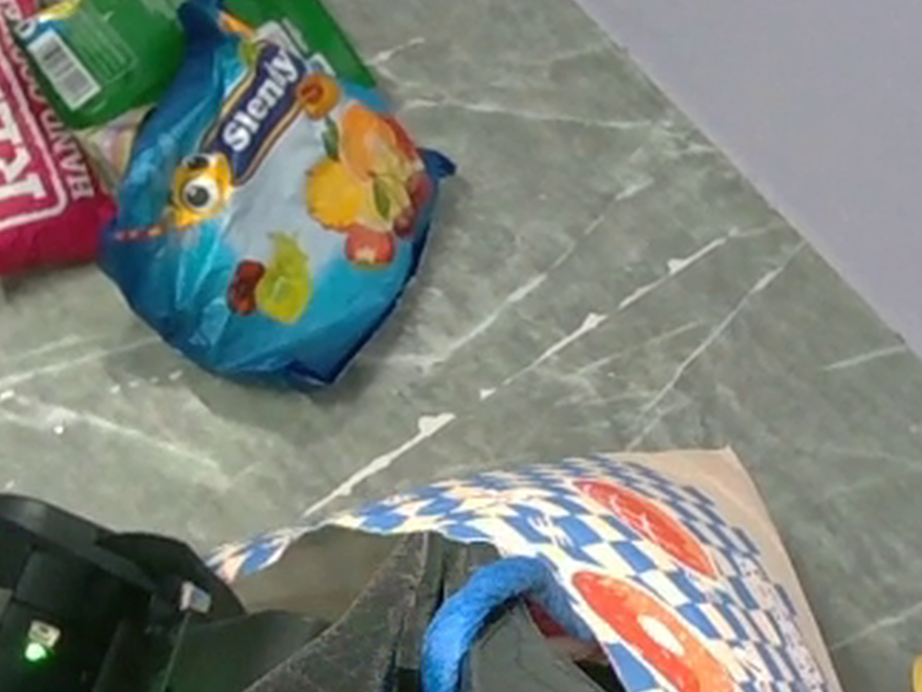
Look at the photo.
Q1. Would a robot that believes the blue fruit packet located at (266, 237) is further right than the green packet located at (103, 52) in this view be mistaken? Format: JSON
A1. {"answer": "no"}

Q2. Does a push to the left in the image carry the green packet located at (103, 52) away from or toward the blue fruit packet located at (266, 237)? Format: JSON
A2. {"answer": "away from"}

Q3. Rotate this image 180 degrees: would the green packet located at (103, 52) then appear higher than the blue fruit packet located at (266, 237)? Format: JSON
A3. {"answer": "no"}

